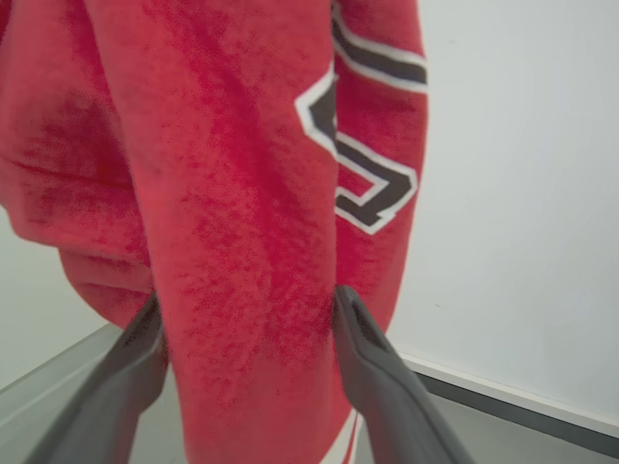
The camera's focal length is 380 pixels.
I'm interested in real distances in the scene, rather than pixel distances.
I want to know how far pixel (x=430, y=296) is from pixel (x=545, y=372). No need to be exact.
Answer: ~22cm
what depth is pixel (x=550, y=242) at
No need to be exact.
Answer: ~58cm
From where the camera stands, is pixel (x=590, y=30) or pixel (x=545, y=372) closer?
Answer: pixel (x=590, y=30)
